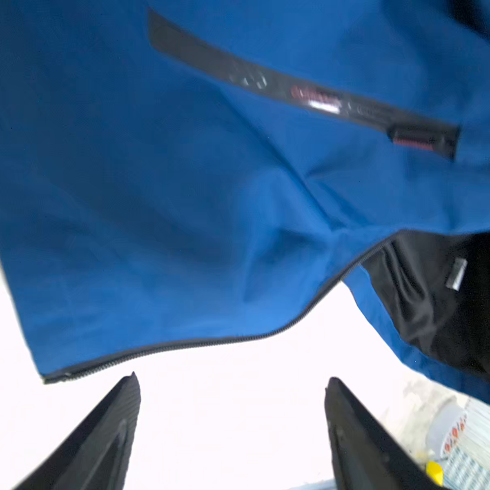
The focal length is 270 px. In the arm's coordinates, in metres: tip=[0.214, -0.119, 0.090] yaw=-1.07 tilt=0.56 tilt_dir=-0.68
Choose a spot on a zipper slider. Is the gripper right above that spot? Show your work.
Zipper slider: at (424, 138)
Spot straight below the gripper: (158, 295)
Error right in the image ≈ 0.117 m
Error up in the image ≈ 0.082 m
Image right, in the arm's axes = (cos(yaw), sin(yaw)) = (cos(-1.07), sin(-1.07)) = (0.480, -0.877)
Image up, in the arm's axes = (-sin(yaw), cos(yaw)) = (0.877, 0.480)
Move = error right * image right + error up * image up = 0.117 * (0.480, -0.877) + 0.082 * (0.877, 0.480) = (0.128, -0.063) m
Goal = tip + move = (0.214, -0.119) + (0.128, -0.063) = (0.342, -0.182) m
Length of the move = sqrt(0.128^2 + (-0.063)^2) = 0.143 m
Lined up (within 0.02 m)? 0.143 >= 0.02, so no
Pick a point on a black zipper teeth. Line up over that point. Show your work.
Black zipper teeth: at (70, 375)
Spot straight below the gripper: (158, 295)
Error right in the image ≈ -0.049 m
Error up in the image ≈ -0.034 m
Image right, in the arm's axes = (cos(yaw), sin(yaw)) = (cos(-1.07), sin(-1.07)) = (0.480, -0.877)
Image up, in the arm's axes = (-sin(yaw), cos(yaw)) = (0.877, 0.480)
Move = error right * image right + error up * image up = -0.049 * (0.480, -0.877) + (-0.034) * (0.877, 0.480) = (-0.053, 0.027) m
Goal = tip + move = (0.214, -0.119) + (-0.053, 0.027) = (0.161, -0.092) m
Length of the move = sqrt((-0.053)^2 + 0.027^2) = 0.059 m
Lined up before the move (within 0.02 m)? 0.059 >= 0.02, so no
